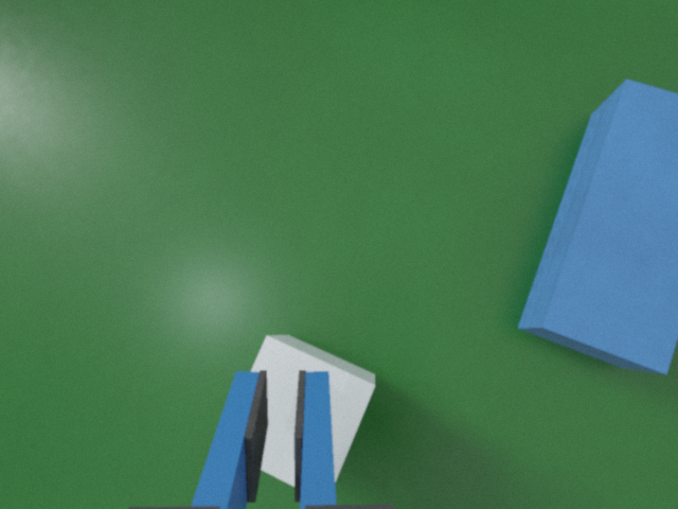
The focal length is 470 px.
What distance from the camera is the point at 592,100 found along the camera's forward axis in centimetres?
22.3

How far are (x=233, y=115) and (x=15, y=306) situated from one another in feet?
0.470

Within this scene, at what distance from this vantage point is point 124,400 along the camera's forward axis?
21.7 cm

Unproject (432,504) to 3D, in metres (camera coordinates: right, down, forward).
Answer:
(0.039, 0.105, 0.200)

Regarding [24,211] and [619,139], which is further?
[24,211]

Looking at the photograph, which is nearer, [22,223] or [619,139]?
[619,139]

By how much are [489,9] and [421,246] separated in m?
0.124

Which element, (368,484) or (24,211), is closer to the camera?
(368,484)

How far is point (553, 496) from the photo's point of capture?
0.648ft

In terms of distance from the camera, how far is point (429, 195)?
0.222m

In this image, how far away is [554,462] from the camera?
0.655 ft

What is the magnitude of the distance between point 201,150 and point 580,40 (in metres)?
0.190

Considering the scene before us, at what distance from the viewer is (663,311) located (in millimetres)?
176

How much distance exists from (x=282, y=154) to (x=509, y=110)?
110 mm

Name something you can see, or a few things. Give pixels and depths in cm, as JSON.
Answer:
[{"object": "cube", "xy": [283, 400], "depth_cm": 17.0}, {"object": "block", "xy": [634, 227], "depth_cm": 18.2}]

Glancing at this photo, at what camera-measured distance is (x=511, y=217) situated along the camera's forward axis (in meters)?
0.217

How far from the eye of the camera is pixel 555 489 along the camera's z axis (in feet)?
0.650

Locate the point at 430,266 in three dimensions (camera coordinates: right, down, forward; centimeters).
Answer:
(4.2, 0.5, 21.7)
